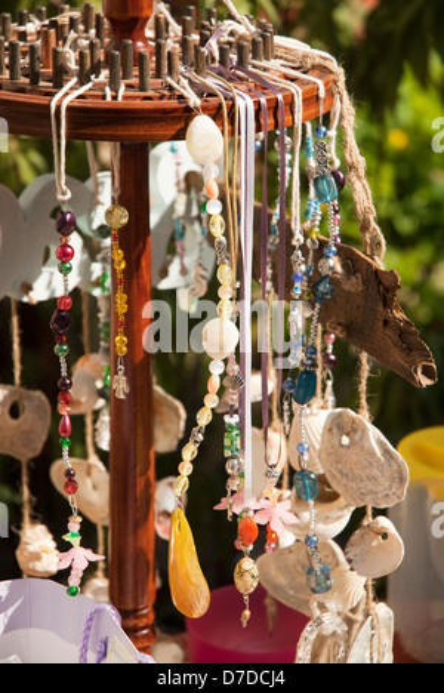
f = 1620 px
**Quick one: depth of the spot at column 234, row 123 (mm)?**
770 millimetres.

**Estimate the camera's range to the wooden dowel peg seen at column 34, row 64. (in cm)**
77.0 centimetres.

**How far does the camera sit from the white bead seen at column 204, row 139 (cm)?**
75.0 centimetres.

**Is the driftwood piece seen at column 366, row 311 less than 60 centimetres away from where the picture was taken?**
No.

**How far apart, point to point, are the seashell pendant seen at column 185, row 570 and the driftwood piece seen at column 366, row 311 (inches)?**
6.3 inches.

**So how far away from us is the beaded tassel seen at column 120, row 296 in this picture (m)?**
0.824 metres.

